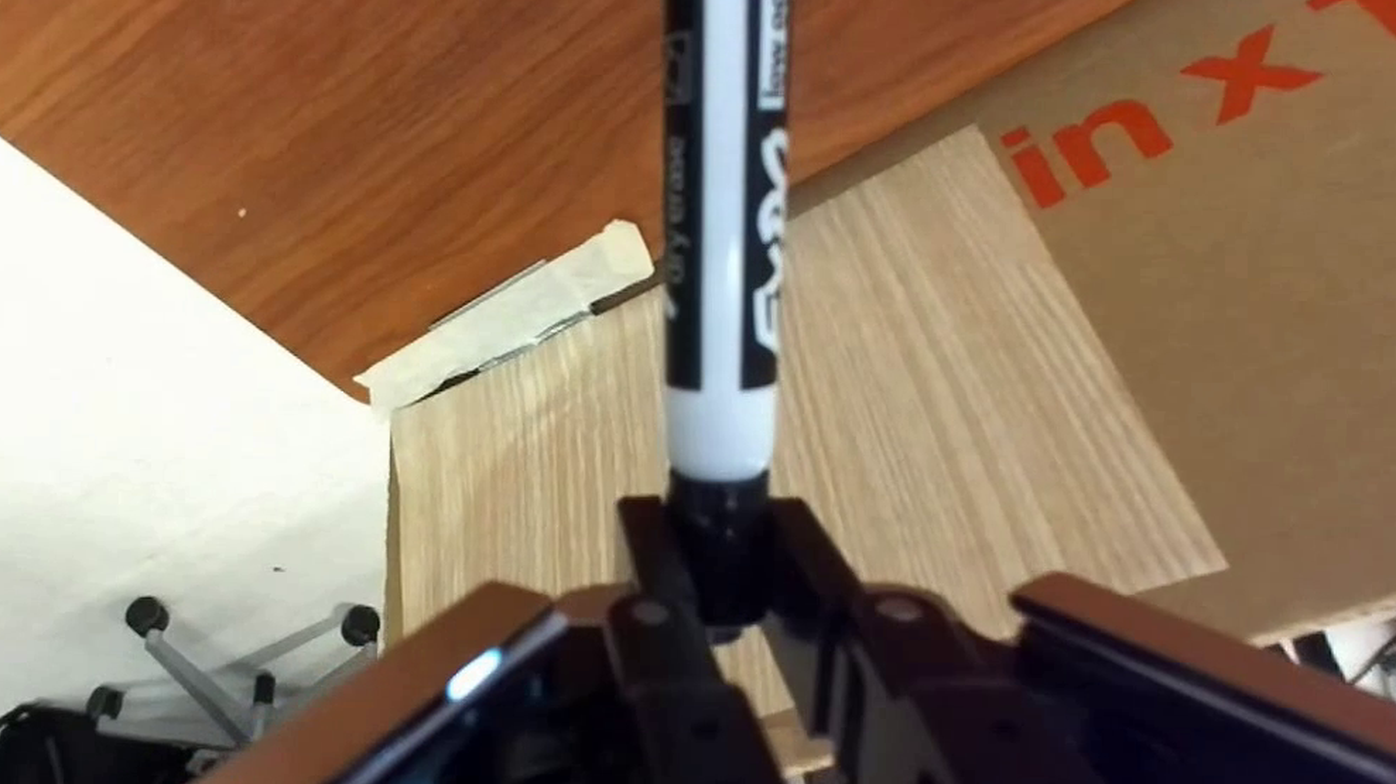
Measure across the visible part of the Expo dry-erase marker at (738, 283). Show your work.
True size ≈ 1.7 cm
Edges: (663, 283), (780, 284)
Apparent size = sqrt((780 - 663)^2 + (284 - 283)^2) = 117 px
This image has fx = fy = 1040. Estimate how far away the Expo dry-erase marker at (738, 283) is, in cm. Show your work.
Distance from the camera = focal length * true size / apparent size = 1040 * 1.7 / 117 = 15.1 cm
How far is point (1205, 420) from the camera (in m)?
0.227
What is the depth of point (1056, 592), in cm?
12.8
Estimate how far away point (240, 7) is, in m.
0.258
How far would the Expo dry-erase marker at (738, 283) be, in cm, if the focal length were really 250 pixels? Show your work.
Distance from the camera = focal length * true size / apparent size = 250 * 1.7 / 117 = 3.6 cm
